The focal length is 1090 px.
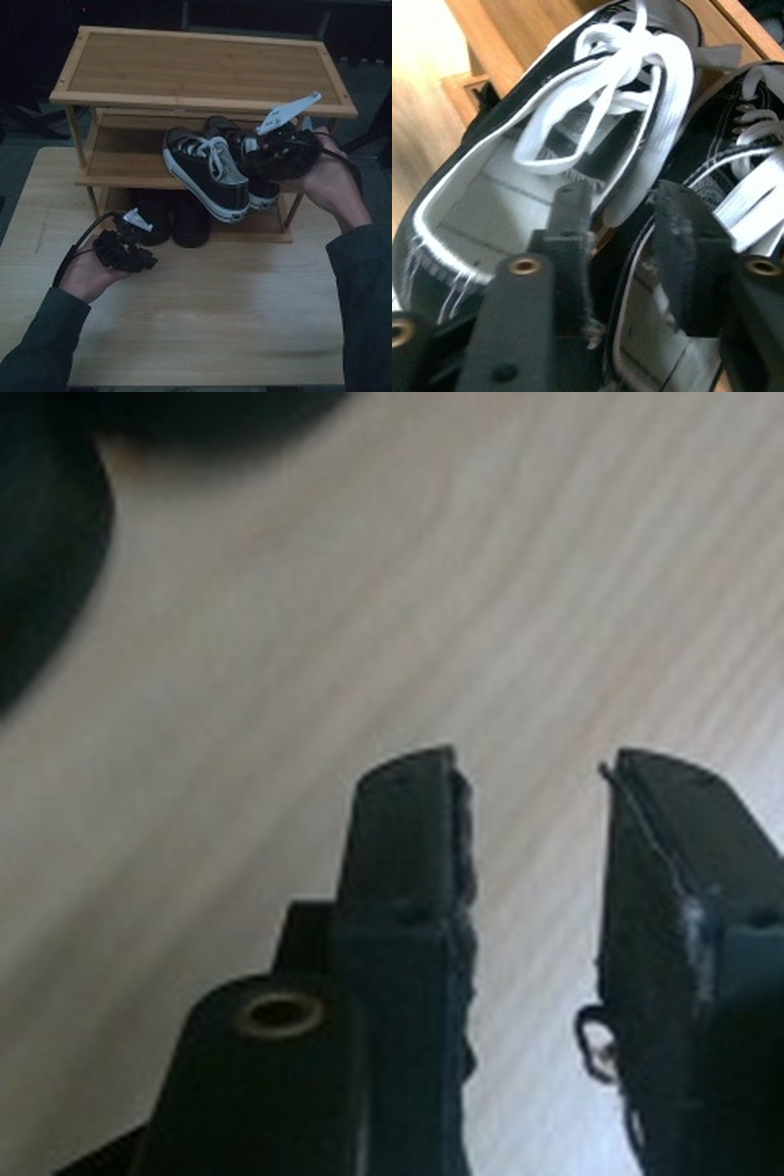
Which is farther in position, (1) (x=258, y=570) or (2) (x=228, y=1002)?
(1) (x=258, y=570)

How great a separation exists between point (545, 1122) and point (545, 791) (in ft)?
0.194

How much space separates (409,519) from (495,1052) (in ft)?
0.337

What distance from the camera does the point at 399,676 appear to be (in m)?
0.205

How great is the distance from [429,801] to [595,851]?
0.368ft

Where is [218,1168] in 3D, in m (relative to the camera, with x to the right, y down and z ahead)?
(-0.010, 0.021, 0.060)

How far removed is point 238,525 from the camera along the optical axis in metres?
0.211

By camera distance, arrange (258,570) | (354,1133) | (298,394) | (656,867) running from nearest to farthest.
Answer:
(354,1133), (656,867), (298,394), (258,570)

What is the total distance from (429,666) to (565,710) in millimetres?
27

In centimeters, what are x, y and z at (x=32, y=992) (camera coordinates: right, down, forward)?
(-6.0, 3.5, 18.3)

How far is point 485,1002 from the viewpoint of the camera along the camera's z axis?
189mm

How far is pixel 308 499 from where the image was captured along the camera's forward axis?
214 mm

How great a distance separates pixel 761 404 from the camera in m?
0.230

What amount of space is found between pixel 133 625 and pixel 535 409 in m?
0.093

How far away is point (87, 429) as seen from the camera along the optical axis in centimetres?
19.1

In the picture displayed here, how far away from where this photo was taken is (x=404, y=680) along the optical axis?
205 mm

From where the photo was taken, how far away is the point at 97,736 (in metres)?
0.197

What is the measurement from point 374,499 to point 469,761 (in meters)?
0.056

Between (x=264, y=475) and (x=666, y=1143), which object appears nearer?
(x=666, y=1143)

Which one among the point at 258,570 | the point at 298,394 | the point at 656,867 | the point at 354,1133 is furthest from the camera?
the point at 258,570

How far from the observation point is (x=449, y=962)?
0.077 m

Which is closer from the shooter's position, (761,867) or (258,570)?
(761,867)

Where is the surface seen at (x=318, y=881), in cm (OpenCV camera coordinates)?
(-1.3, 1.7, 19.2)
